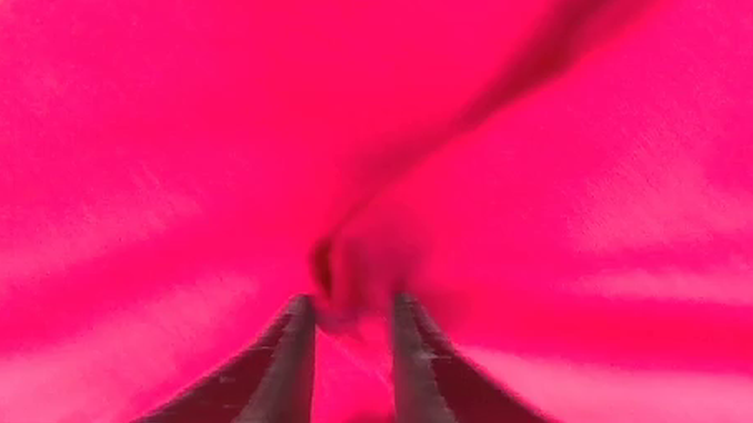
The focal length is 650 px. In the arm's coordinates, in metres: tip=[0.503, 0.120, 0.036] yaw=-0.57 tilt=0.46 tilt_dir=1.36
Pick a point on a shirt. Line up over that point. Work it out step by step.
Shirt: at (335, 29)
Spot straight below the gripper: (353, 301)
Error right in the image ~ -0.005 m
Error up in the image ~ 0.061 m
Image right, in the arm's axes = (cos(yaw), sin(yaw)) = (cos(-0.57), sin(-0.57)) = (0.842, -0.540)
Image up, in the arm's axes = (-sin(yaw), cos(yaw)) = (0.540, 0.842)
Move = error right * image right + error up * image up = -0.005 * (0.842, -0.540) + 0.061 * (0.540, 0.842) = (0.029, 0.054) m
Target = tip + move = (0.503, 0.120) + (0.029, 0.054) = (0.532, 0.174) m
Length of the move = sqrt(0.029**2 + 0.054**2) = 0.061 m
Lined up before the move (within 0.02 m)? 0.061 >= 0.02, so no
